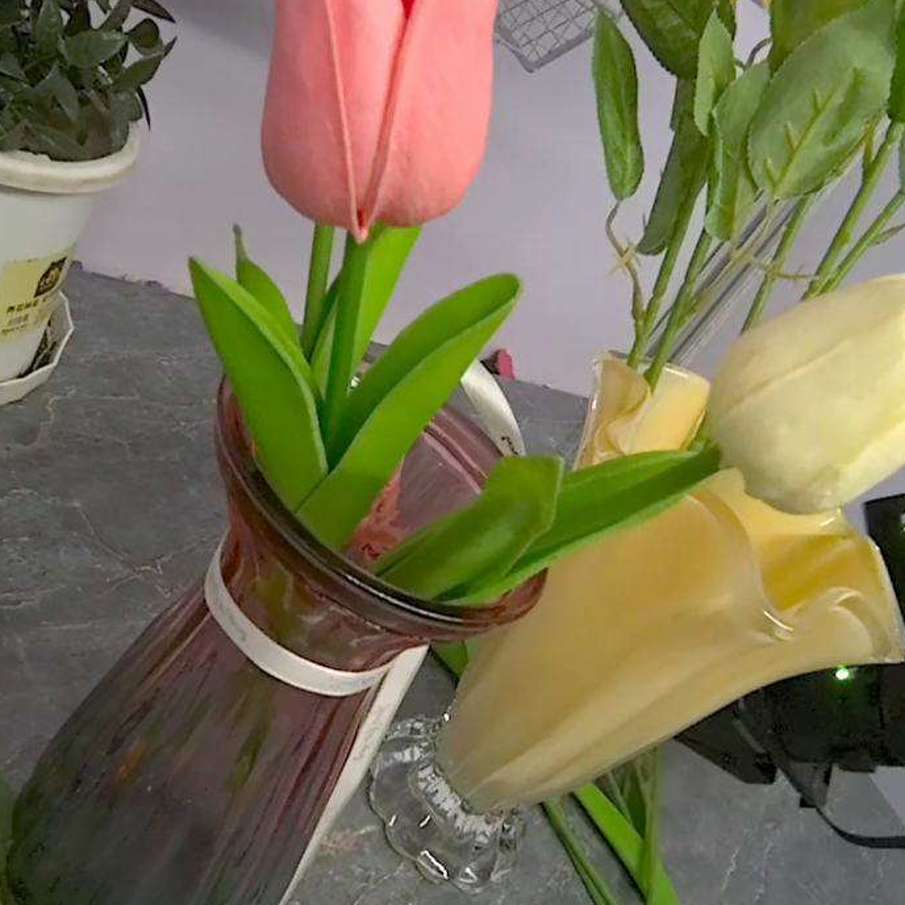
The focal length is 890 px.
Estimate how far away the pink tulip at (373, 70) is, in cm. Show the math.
Actual size: about 3.4 cm
Opposite edges: (271, 58), (490, 84)
Size in the image = sqrt((490 - 271)^2 + (84 - 58)^2) = 221 px
Distance = focal length * actual size / size in the image = 890 * 3.4 / 221 = 13.7 cm
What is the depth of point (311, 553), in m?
0.20
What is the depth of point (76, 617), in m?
0.42
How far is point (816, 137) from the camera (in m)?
0.30
